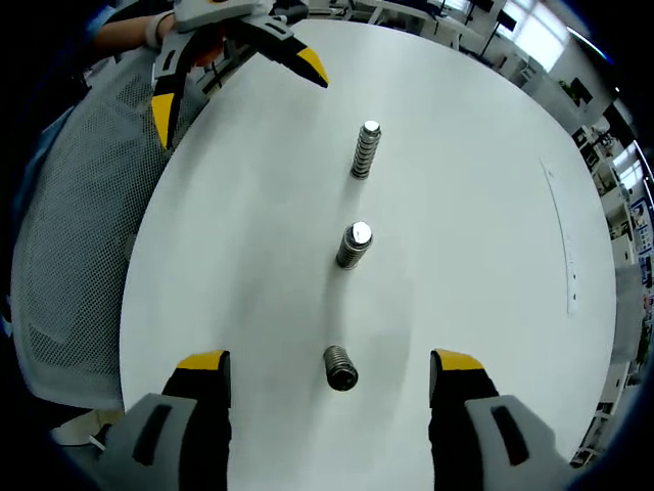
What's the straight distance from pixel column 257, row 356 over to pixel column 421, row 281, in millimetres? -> It comes to 142 mm.
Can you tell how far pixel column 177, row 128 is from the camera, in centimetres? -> 21.1 cm or so.
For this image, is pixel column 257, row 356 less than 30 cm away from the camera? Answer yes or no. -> Yes.
